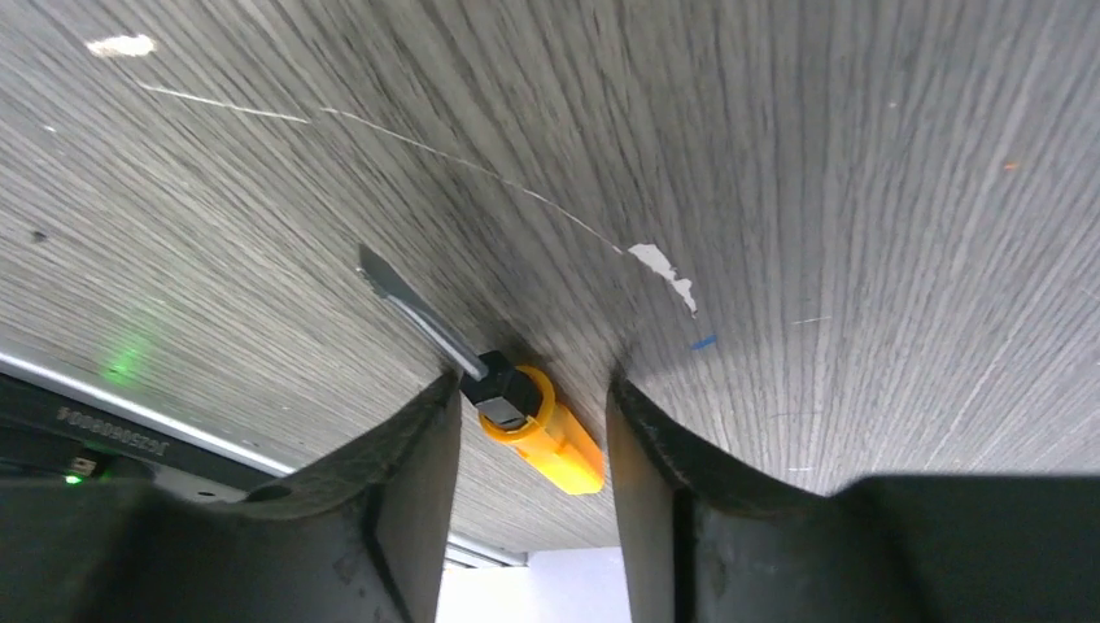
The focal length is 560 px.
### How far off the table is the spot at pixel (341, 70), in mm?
Roughly 0 millimeters.

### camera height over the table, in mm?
Roughly 64 millimeters.

